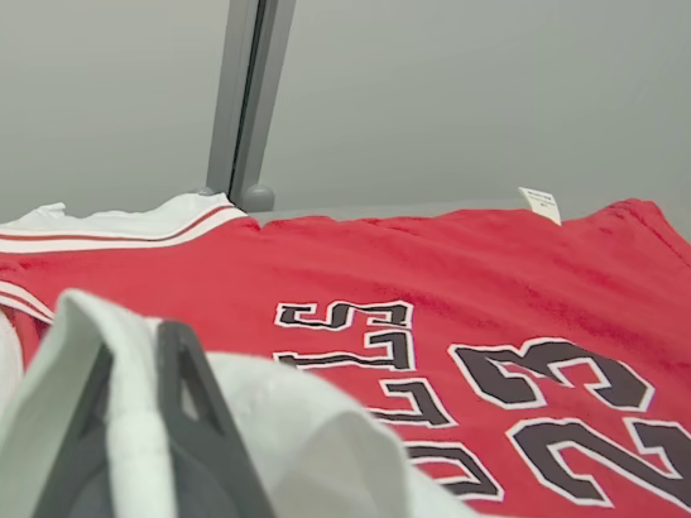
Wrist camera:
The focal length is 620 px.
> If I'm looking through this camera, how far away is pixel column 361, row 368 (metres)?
0.275 metres
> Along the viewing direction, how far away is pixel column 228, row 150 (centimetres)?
67.3 centimetres
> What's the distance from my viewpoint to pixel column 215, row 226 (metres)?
0.360 metres
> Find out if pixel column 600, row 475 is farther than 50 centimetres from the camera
no
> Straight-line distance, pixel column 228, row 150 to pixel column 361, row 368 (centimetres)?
45.0 centimetres
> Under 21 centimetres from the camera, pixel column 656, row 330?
no
